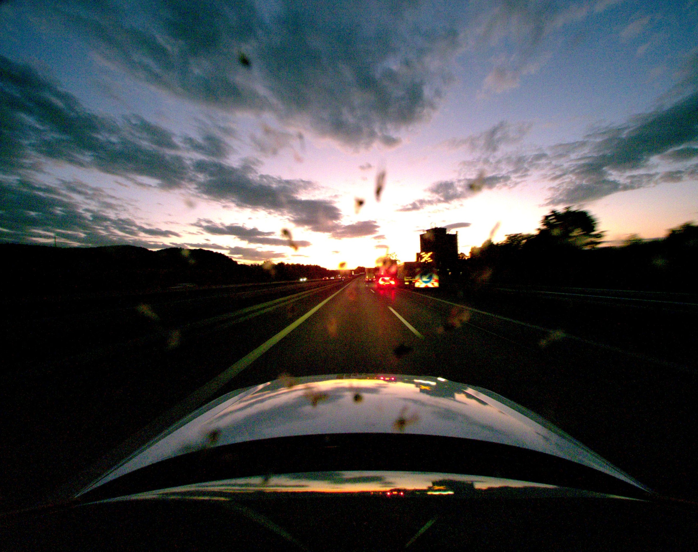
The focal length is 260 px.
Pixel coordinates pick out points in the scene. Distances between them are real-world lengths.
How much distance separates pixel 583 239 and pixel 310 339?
1915 inches

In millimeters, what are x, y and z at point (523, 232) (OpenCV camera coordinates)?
(38857, -9590, 59950)

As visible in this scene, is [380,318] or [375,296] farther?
[375,296]

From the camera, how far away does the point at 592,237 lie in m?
39.1

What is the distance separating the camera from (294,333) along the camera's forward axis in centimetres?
714

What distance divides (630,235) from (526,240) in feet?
118

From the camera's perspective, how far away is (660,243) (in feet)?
174

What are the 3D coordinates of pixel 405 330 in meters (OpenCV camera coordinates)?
(1.43, 1.54, 7.27)

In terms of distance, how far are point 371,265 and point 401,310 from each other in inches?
2532

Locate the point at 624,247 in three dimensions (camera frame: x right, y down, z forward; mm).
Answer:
(59593, -5768, 57465)

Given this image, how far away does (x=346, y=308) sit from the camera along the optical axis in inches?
501

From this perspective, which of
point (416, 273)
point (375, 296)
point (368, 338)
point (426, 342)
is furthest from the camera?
point (416, 273)

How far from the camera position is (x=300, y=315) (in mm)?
10492

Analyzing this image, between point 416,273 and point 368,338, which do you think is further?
point 416,273

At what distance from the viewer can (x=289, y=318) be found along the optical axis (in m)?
9.81

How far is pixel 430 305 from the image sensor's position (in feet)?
45.0

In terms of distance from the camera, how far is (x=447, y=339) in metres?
6.19

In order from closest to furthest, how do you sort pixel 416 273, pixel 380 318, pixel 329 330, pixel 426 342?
1. pixel 426 342
2. pixel 329 330
3. pixel 380 318
4. pixel 416 273

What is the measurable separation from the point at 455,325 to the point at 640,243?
8692 cm

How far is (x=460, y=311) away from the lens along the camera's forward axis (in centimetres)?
1108

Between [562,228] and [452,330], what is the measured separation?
47.4 meters

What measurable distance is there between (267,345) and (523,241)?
67.1 meters

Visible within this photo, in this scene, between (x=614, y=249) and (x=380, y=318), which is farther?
(x=614, y=249)
